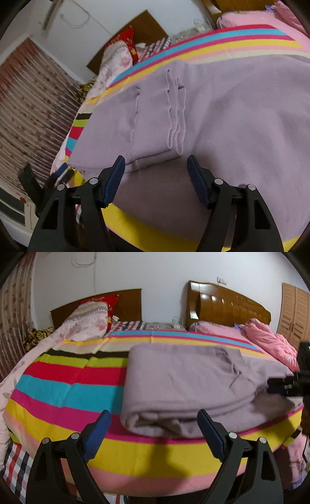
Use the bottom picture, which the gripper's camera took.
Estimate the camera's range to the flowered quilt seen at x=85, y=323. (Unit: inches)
37.5 inches
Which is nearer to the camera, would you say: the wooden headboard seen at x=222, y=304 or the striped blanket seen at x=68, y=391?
the striped blanket
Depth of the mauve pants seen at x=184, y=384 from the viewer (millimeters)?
185 millimeters
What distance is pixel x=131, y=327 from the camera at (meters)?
1.246 meters
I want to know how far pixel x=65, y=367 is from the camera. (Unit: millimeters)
267 millimeters
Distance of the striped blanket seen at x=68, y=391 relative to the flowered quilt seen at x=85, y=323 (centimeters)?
106.2 centimeters
